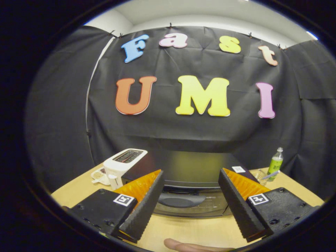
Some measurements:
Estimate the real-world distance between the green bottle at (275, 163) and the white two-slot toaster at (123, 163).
0.642 m

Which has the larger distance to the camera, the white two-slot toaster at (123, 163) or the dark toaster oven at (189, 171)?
the white two-slot toaster

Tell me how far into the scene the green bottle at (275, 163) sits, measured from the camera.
0.321 m

